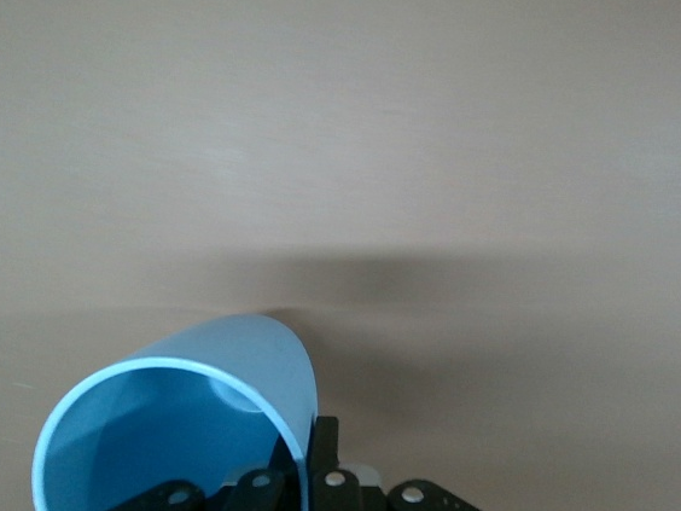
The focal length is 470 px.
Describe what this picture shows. A black gripper holds a tilted blue cup by its rim in front of a plain greyish-beige surface.
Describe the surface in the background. It is a plain, smooth, greyish-beige surface with soft shadows on it.
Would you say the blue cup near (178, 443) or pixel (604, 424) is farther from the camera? pixel (604, 424)
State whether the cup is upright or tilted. The cup is tilted over, with its open end facing the lower left.
